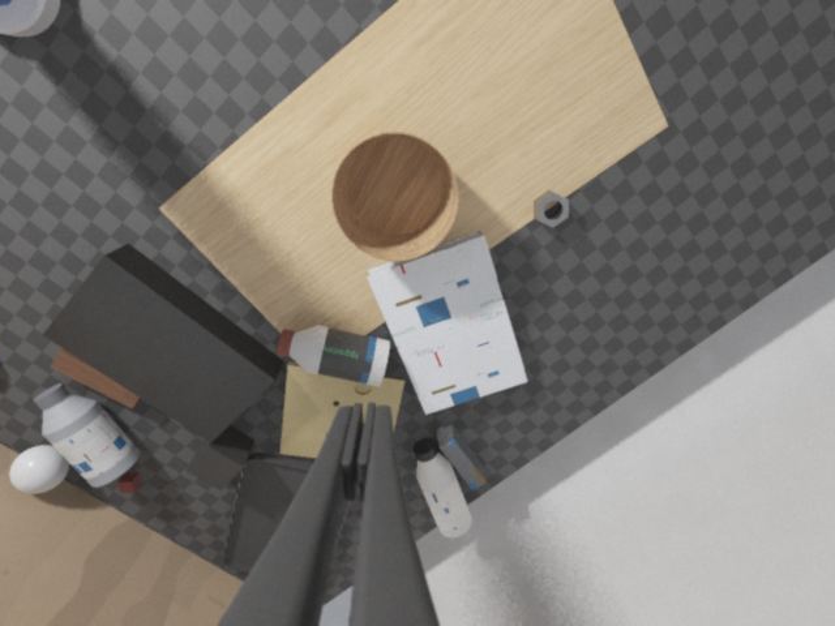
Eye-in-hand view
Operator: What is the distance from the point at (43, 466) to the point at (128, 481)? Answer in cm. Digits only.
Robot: 9.4
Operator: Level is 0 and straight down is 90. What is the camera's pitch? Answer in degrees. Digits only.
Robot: 66
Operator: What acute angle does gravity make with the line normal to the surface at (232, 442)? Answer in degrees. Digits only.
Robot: 90
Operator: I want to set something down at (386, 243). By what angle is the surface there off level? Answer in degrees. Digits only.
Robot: 81
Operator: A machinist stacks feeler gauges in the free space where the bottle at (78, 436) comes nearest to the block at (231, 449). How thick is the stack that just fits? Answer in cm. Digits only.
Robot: 6.7
